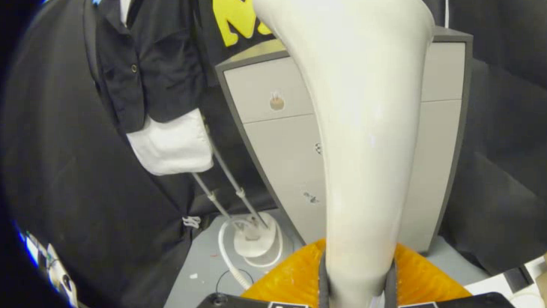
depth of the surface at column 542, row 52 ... 23.1 cm
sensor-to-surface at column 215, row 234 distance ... 151.7 cm
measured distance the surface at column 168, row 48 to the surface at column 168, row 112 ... 18.0 cm
